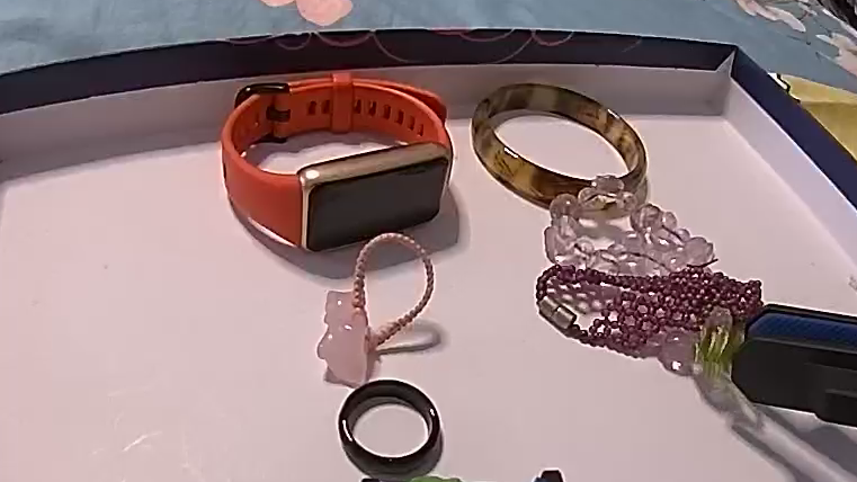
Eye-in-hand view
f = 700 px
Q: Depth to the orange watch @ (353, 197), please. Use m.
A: I'd estimate 0.173 m.
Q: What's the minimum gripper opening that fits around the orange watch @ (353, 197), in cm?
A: Somewhere near 6.1 cm.
